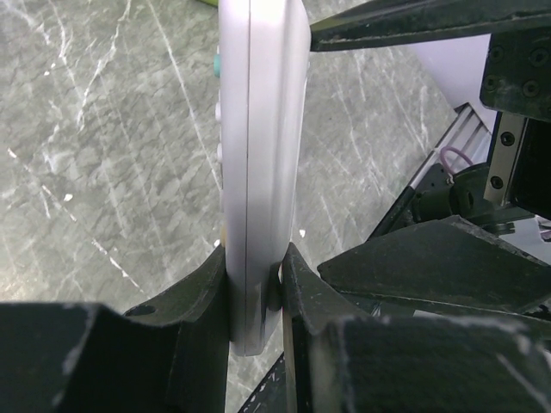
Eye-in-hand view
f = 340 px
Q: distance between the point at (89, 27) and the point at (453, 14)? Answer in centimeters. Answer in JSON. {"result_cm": 38.0}
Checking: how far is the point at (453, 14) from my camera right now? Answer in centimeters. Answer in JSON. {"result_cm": 7.4}
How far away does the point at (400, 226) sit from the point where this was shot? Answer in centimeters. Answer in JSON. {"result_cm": 47.6}
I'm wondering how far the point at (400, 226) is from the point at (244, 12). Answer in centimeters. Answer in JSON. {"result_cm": 45.4}
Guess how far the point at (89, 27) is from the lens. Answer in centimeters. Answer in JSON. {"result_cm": 34.2}
